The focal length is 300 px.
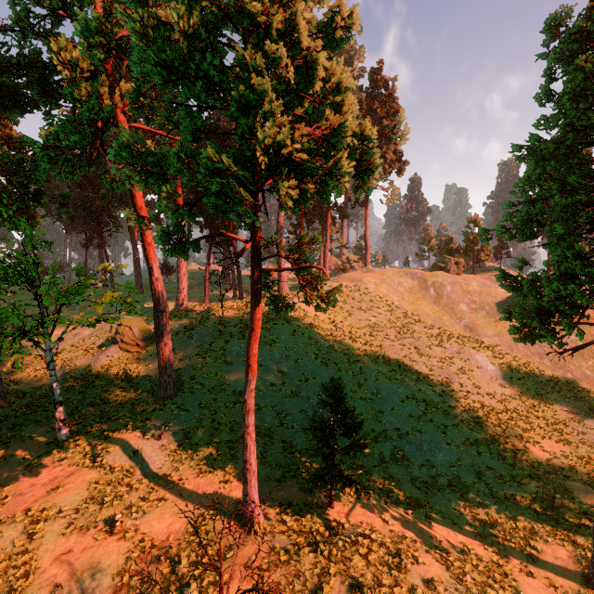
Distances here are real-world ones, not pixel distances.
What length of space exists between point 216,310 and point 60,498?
2123cm

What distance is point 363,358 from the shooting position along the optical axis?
26812 millimetres

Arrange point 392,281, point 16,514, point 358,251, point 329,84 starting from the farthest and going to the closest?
1. point 358,251
2. point 392,281
3. point 16,514
4. point 329,84

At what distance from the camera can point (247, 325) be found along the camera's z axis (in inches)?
1060

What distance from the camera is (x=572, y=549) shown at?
14617mm

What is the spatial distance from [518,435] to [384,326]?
1456 cm

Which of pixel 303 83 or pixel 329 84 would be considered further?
pixel 303 83

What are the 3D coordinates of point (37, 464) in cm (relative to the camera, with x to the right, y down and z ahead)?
(-1262, 815, 1445)

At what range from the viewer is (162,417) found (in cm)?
1775

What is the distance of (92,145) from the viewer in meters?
13.8

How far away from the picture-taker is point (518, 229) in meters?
12.2

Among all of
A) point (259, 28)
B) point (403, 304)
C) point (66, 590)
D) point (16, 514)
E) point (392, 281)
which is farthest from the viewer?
point (392, 281)

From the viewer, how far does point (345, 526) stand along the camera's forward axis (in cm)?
1273

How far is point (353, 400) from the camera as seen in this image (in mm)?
22391

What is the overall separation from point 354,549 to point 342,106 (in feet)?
48.3

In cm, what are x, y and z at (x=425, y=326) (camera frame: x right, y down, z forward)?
(1470, 334, 3397)

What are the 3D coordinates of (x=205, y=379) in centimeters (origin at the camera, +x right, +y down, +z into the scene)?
(-651, 585, 2116)

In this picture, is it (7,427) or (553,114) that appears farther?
(7,427)

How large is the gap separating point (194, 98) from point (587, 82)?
12.6m

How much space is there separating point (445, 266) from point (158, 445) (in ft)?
144

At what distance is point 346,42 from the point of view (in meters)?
8.39

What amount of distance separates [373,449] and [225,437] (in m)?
9.54

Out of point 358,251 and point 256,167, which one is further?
point 358,251
